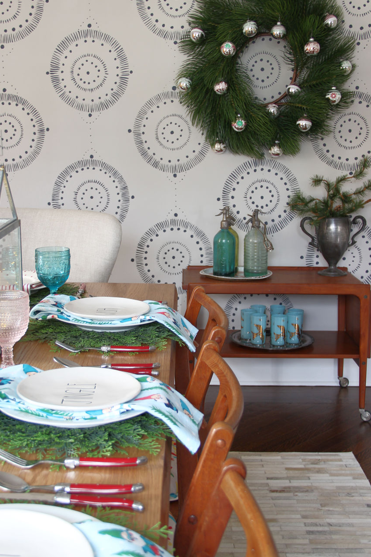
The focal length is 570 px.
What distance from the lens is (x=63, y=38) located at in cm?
280

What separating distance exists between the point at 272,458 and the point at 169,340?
1.25 m

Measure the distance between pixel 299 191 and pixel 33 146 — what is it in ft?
4.49

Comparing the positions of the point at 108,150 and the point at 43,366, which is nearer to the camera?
the point at 43,366

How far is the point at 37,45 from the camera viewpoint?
111 inches

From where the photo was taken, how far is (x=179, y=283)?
3.02 meters

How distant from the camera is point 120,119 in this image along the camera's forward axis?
2868 millimetres

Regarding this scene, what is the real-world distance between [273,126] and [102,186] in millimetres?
901

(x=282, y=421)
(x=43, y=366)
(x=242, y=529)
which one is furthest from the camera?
(x=282, y=421)

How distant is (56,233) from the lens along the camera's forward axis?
2.15 metres

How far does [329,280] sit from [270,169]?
656 mm

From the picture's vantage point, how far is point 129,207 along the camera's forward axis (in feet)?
9.68

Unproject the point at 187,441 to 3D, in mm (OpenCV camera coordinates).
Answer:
(2, 228, 812)

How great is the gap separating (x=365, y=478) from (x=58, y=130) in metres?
2.11

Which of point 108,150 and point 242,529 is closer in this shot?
point 242,529

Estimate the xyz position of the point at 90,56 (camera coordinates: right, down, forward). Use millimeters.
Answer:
(-469, -1098, 2817)

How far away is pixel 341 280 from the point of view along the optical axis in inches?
107

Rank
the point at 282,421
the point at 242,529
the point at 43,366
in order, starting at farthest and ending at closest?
1. the point at 282,421
2. the point at 242,529
3. the point at 43,366

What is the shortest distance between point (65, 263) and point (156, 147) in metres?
1.58

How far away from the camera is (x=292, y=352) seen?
2691 millimetres

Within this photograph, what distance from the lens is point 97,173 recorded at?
291 centimetres

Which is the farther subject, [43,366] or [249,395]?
[249,395]

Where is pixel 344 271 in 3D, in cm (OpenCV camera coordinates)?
(80, -4, 293)
